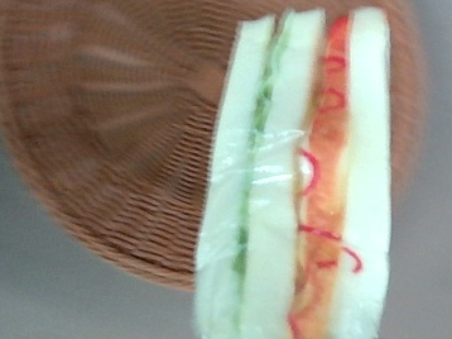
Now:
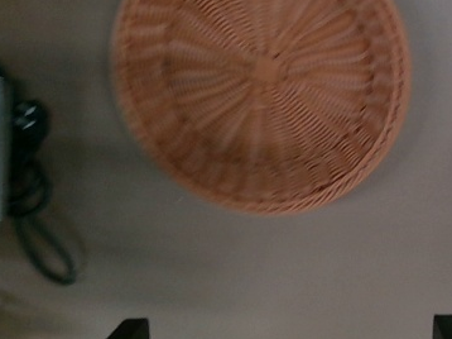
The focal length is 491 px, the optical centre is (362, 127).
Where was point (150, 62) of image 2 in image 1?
[53, 20]
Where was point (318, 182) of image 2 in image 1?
hidden
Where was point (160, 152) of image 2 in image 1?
[26, 150]
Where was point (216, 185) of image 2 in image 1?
[93, 218]
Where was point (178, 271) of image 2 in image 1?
[22, 302]
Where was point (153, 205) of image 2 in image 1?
[13, 208]
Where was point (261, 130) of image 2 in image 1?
[184, 161]
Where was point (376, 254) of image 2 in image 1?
out of view
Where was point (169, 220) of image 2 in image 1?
[29, 234]
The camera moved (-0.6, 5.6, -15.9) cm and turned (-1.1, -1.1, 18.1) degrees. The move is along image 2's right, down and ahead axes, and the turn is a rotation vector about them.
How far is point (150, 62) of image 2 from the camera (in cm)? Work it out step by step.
In image 1: (53, 20)
Lens distortion: small
With the camera's turn undone = (53, 20) rotated by (1.1, 1.1, -18.1) degrees = (46, 111)
Parallax in x = 46 − 150 = -104 px
Pixels from centre = 46 − 362 = -316 px
Depth = (focal length × move right − pixels from centre × move ahead) ÷ parallax = (491 × (-0.6) − (-316) × (-15.9)) ÷ (-104) = (-294.6 − 5024.4) ÷ (-104) = -5319 ÷ (-104) = 51.1 cm
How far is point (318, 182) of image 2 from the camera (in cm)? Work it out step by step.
In image 1: hidden, so can't triangulate
Depth ≈ 52.4 cm
